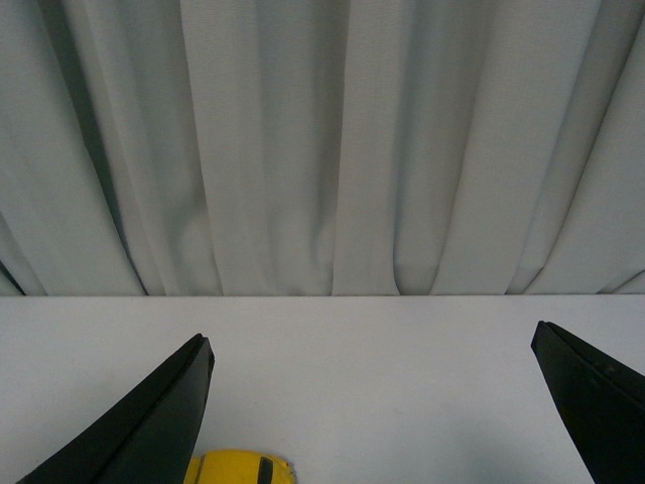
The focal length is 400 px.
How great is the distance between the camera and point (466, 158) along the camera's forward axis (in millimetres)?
392

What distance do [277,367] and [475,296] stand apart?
0.276 meters

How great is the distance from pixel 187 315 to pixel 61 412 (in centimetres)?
16.7

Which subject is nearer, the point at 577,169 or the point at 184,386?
the point at 184,386

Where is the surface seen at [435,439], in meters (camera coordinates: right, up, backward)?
(0.102, -0.174, -0.361)

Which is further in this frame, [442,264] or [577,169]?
[442,264]

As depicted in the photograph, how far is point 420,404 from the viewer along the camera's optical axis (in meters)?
0.393

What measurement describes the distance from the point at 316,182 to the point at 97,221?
0.259 meters

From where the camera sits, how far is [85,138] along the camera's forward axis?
41.7 centimetres

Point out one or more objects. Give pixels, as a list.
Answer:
- yellow toy car (240, 470)

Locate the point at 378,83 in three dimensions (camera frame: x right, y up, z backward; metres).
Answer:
(0.048, 0.142, -0.347)

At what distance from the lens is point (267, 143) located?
39.3 centimetres

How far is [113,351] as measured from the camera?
46.2 cm

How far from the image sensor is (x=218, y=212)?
1.465 ft

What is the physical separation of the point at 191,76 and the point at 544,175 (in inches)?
13.86

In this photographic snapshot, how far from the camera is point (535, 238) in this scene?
1.540ft

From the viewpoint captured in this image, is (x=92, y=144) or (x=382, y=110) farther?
(x=92, y=144)

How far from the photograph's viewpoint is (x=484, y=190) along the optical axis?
1.343 feet
